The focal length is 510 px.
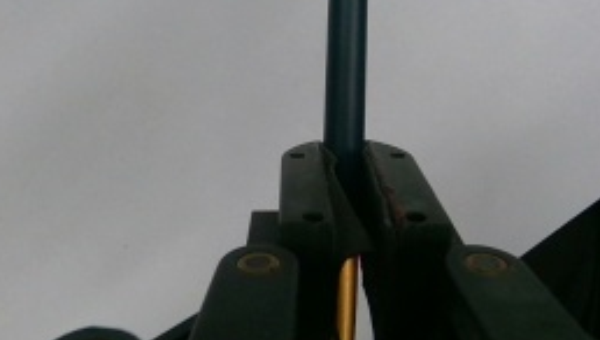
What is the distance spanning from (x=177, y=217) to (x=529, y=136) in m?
0.17

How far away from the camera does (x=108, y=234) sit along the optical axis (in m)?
0.23

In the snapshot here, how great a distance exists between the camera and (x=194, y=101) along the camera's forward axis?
8.65 inches

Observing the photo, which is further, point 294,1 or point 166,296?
point 166,296

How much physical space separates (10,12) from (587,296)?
36.1 centimetres

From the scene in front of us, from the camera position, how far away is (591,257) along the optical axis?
0.33 meters

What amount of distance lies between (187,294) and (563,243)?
244 mm

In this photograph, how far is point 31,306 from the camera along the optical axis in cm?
23.5

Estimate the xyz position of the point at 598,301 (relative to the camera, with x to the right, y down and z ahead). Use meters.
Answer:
(0.192, 0.085, 0.327)

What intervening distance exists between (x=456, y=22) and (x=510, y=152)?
0.07 m

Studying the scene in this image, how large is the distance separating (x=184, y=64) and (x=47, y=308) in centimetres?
13.2

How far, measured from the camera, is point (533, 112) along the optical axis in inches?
9.21

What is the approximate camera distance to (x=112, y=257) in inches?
9.17

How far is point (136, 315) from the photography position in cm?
24.0

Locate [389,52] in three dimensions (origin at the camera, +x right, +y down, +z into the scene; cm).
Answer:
(3.9, -5.2, 22.2)

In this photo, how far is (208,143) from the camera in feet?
0.74

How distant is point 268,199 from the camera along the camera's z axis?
0.763ft

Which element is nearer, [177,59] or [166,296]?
[177,59]

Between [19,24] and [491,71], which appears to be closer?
[19,24]

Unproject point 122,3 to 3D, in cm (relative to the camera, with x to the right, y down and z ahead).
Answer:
(-7.4, -6.9, 20.7)

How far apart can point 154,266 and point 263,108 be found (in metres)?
0.09
